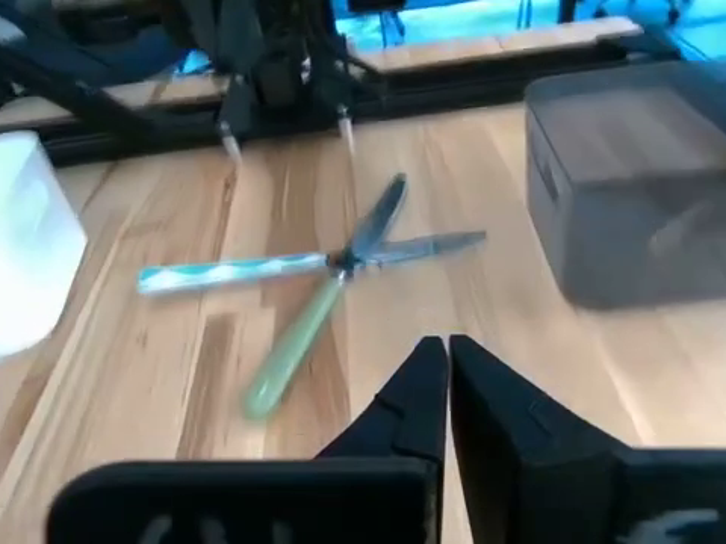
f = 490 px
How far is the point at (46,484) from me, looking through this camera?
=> The camera is 25.1cm from the point at (46,484).
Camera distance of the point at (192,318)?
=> About 31.7cm from the camera.
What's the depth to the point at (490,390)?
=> 7.5cm.
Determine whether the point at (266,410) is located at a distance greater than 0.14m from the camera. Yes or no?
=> yes
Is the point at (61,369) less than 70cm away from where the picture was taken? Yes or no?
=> yes
